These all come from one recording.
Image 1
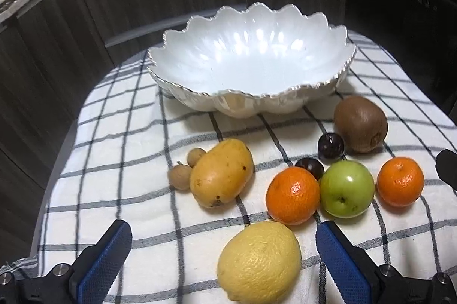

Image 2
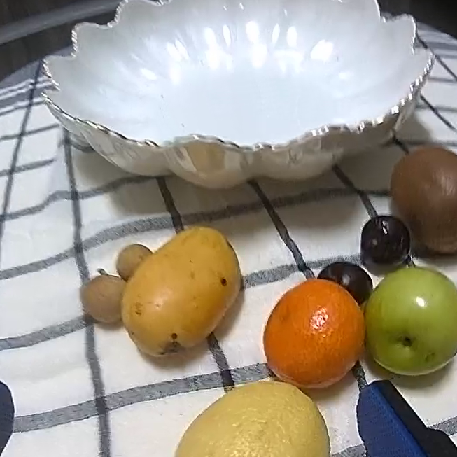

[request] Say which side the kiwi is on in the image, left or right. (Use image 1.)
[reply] right
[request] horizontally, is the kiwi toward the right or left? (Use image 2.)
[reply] right
